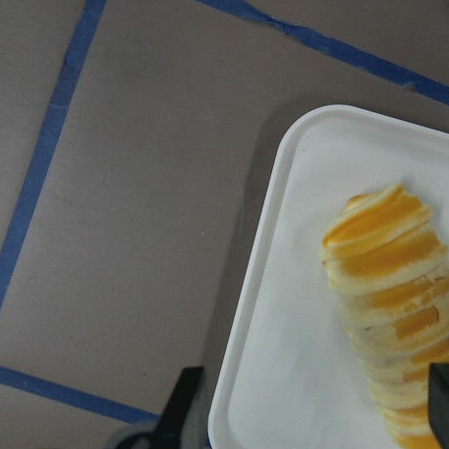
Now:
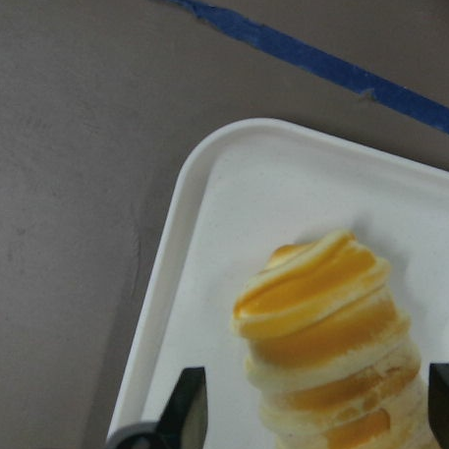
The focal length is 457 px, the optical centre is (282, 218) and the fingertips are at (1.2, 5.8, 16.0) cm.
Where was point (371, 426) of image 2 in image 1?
[426, 319]
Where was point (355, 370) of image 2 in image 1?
[414, 277]
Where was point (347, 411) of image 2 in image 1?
[410, 305]
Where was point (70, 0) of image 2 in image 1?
[196, 25]
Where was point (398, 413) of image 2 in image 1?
[444, 310]
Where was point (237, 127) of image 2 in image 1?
[317, 112]
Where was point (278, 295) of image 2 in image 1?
[358, 226]
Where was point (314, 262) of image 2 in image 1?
[382, 203]
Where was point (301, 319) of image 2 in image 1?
[376, 242]
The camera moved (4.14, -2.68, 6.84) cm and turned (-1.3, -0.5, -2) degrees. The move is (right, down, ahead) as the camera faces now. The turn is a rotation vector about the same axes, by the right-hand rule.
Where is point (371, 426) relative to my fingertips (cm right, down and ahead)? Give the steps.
Same point in image 1: (426, 319)
Lens distortion: small
With the camera's turn undone = (426, 319) rotated by (1.3, 0.5, 2) degrees = (426, 313)
Shift in y = 313 - 426 = -113 px
Pixels from centre = 313 - 218 = 95 px
Depth = (focal length × move down - pixels from centre × move ahead) / shift = (457 × (-2.68) - 95 × 6.84) / (-113) = (-1224.76 - 649.8) / (-113) = -1874.56 / (-113) = 16.6 cm
Right of the camera = (x - centre x) × depth / focal length = (371 - 282) × 16.6 / 457 = 3.2 cm
Down from the camera = (y - centre y) × depth / focal length = (426 - 218) × 16.6 / 457 = 7.6 cm
From the fingertips = (right, down, depth) - fingertips = (3.2, 7.6, 16.6) - (1.2, 5.8, 16.0) = (2.0, 1.8, 0.6) cm
Is that point where the fingertips would close? no
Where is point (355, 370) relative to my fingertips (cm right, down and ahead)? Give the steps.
Same point in image 1: (414, 277)
Lens distortion: small
With the camera's turn undone = (414, 277) rotated by (1.3, 0.5, 2) degrees = (416, 271)
Shift in y = 271 - 370 = -99 px
Pixels from centre = 271 - 218 = 53 px
Depth = (focal length × move down - pixels from centre × move ahead) / shift = (457 × (-2.68) - 53 × 6.84) / (-99) = (-1224.76 - 362.52) / (-99) = -1587.28 / (-99) = 16.0 cm
Right of the camera = (x - centre x) × depth / focal length = (355 - 282) × 16.0 / 457 = 2.6 cm
Down from the camera = (y - centre y) × depth / focal length = (370 - 218) × 16.0 / 457 = 5.3 cm
From the fingertips = (right, down, depth) - fingertips = (2.6, 5.3, 16.0) - (1.2, 5.8, 16.0) = (1.4, -0.5, 0.0) cm
Is that point where the fingertips would close? yes
